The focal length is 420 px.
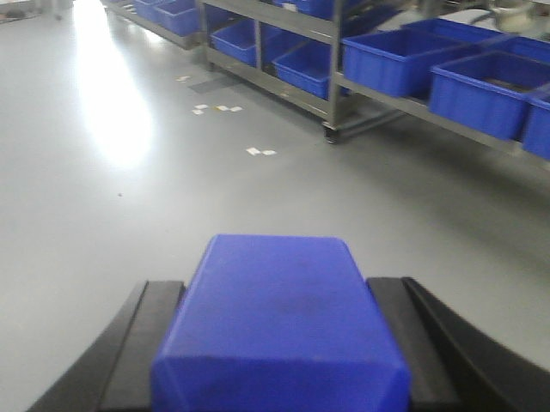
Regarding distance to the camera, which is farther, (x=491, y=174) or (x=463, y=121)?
(x=491, y=174)

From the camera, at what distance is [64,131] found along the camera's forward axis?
2.41 meters

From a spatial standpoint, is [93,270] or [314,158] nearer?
[93,270]

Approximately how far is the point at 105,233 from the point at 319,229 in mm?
830

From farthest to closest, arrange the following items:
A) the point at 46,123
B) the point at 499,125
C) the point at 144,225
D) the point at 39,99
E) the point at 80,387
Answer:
the point at 39,99 > the point at 46,123 > the point at 144,225 > the point at 499,125 > the point at 80,387

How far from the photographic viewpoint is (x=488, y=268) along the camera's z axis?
1474mm

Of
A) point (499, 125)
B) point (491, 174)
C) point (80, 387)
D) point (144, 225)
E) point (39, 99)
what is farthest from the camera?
point (39, 99)

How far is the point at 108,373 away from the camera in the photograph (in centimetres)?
8.3

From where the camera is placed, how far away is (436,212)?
1.75 m

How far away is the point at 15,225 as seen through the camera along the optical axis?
1689 mm

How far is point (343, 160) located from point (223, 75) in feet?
4.74

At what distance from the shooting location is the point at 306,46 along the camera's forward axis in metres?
2.60

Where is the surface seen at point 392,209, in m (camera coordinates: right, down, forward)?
(0.489, 0.070, 1.782)

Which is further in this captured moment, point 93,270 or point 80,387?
point 93,270

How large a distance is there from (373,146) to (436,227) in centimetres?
68.8

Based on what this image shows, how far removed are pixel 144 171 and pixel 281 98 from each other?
3.738ft

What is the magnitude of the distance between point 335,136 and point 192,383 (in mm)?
2257

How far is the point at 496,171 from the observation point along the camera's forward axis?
1.99 meters

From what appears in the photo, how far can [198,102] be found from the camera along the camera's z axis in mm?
2756

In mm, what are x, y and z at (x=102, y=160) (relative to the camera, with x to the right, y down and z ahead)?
(-866, -162, 2149)

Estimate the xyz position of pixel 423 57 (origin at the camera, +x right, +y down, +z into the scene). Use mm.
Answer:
(598, -548, 1734)

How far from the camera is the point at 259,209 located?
1.79 metres

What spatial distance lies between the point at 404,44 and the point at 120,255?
5.348 feet
